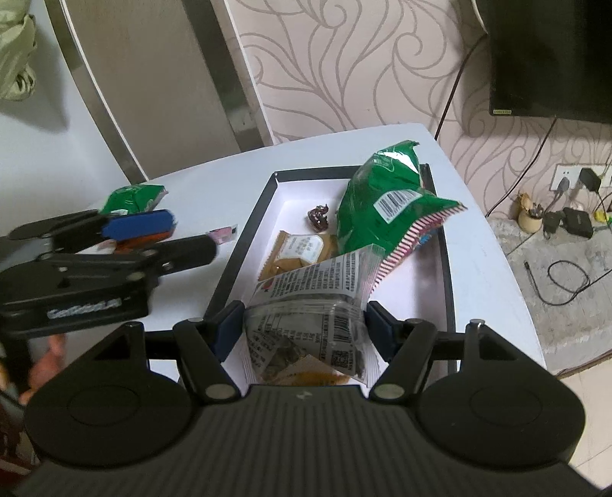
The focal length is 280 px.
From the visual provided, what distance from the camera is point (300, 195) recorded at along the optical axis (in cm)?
32.1

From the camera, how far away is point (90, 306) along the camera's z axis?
0.309 ft

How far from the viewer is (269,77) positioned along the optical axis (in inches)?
19.23

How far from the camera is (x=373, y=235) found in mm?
190

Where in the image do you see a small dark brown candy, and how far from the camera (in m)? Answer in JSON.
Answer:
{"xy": [318, 216], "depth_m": 0.282}

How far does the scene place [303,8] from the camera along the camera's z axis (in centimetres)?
38.2

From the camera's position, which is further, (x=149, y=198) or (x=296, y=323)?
(x=149, y=198)

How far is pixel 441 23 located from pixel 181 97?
0.517 metres

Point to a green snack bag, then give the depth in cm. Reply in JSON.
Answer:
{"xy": [378, 207], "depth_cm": 18.5}

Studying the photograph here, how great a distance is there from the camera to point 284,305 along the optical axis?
0.127m

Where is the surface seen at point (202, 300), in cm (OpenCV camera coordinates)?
(-10.0, 5.9, 26.2)

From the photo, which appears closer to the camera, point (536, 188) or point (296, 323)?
point (296, 323)

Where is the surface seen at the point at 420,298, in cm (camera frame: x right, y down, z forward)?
(8.9, 4.5, 20.5)

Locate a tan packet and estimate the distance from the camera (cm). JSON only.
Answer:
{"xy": [298, 252], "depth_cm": 23.1}

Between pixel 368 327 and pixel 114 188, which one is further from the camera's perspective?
pixel 114 188

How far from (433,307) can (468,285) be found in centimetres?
4.1

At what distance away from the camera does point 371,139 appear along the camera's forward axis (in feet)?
1.323

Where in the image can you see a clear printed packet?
(313,305)

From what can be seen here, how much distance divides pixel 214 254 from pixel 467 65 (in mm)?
563

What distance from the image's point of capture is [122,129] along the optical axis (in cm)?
52.1

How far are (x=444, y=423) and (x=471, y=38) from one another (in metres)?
0.603
